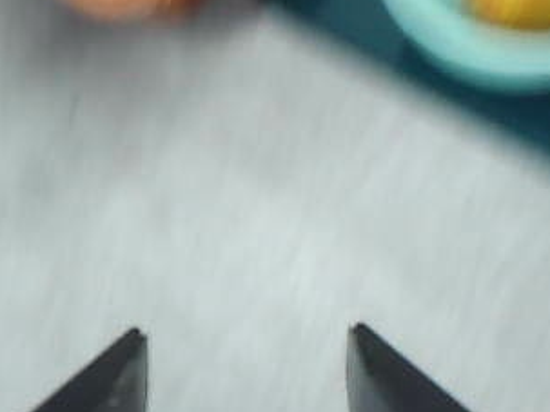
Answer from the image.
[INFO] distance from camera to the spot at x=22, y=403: 352 mm
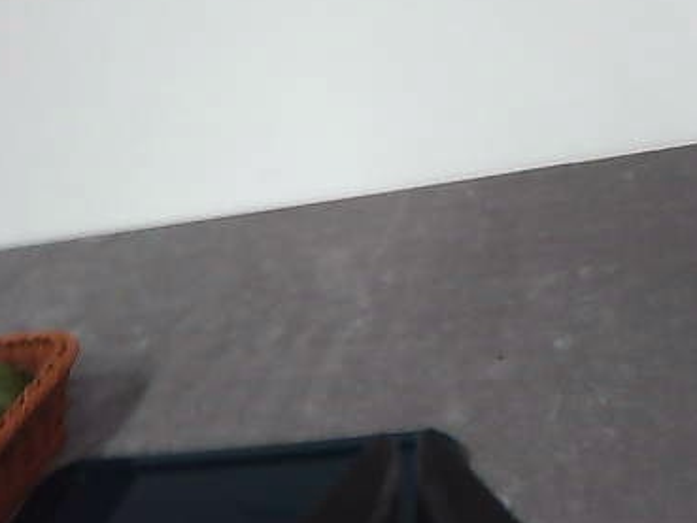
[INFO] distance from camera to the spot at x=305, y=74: 780 mm
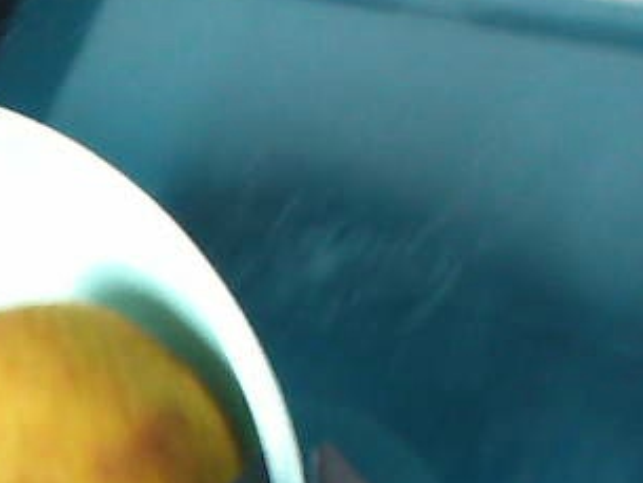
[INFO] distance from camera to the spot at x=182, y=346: 134 mm
